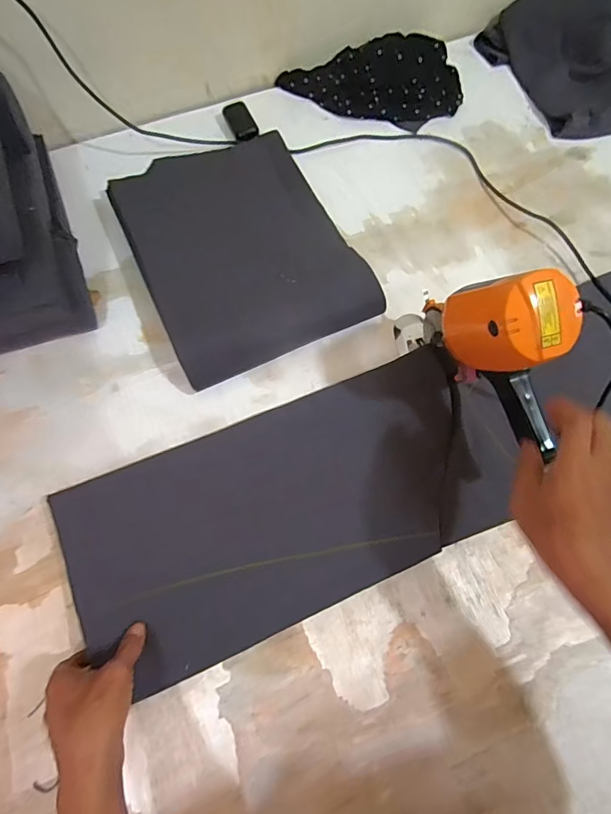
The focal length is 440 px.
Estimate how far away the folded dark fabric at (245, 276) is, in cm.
67.0
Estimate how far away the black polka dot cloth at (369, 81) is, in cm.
81.0
